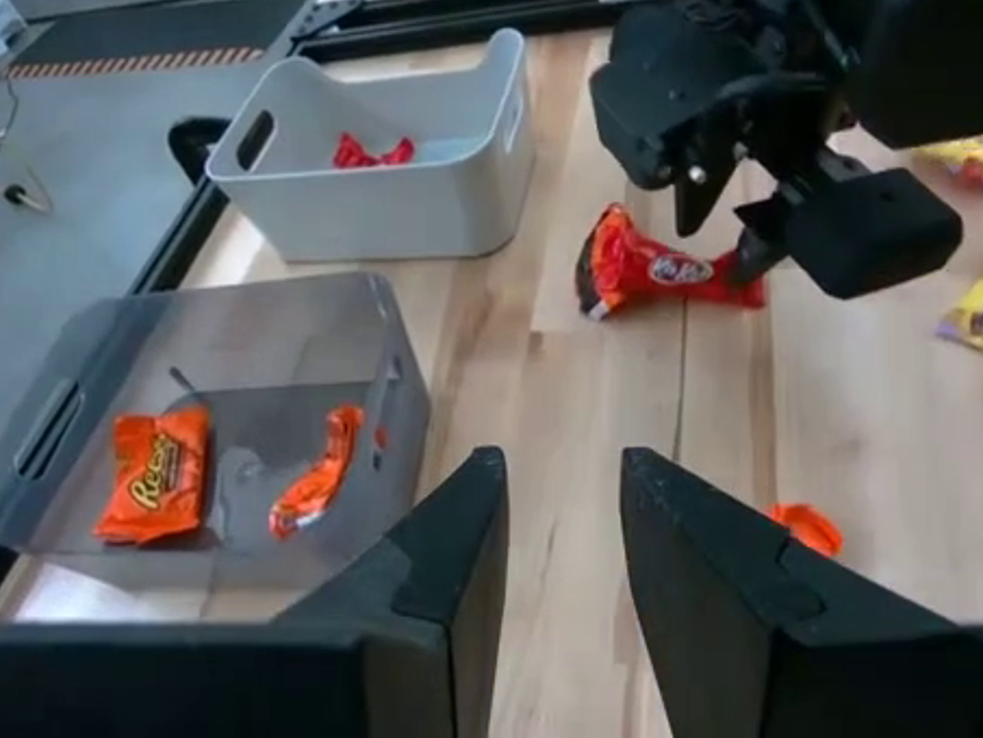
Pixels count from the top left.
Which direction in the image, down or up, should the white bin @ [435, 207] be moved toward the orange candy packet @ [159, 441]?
down

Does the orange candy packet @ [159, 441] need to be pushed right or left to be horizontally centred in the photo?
right

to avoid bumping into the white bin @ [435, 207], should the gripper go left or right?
right

